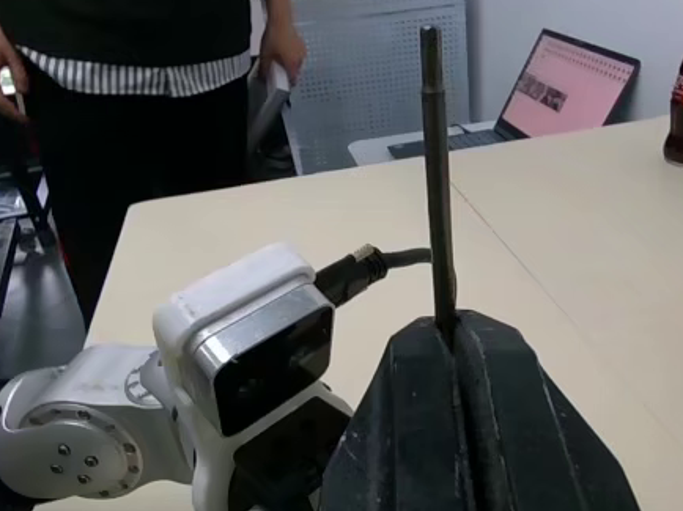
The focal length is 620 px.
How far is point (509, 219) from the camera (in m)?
0.638
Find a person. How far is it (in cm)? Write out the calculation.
Location: (123, 41)
Edge pixels: (5, 115), (300, 34)
Size in the image = √((300 - 5)² + (115 - 34)²) = 306 px
Actual size ≈ 47.3 cm
Distance = focal length × actual size / size in the image = 620 × 47.3 / 306 = 95.8 cm
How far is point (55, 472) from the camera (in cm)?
25.3
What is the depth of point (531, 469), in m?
0.063
